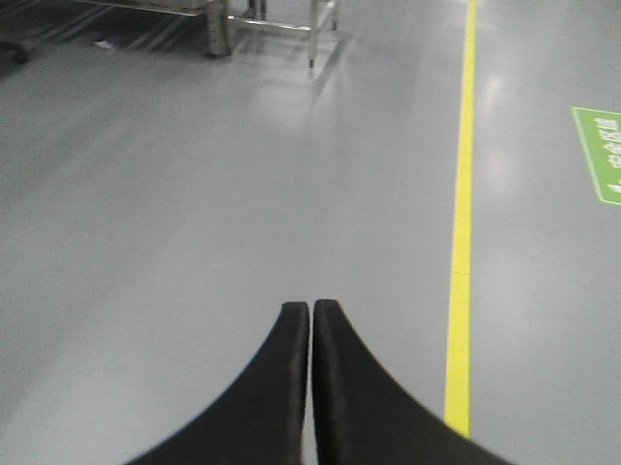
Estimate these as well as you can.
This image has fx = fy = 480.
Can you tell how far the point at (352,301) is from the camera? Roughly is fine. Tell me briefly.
1.4 metres, roughly.
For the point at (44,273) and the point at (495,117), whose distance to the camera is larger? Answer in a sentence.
That would be the point at (495,117).
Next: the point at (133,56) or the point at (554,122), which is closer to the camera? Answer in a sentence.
Pretty sure it's the point at (554,122).
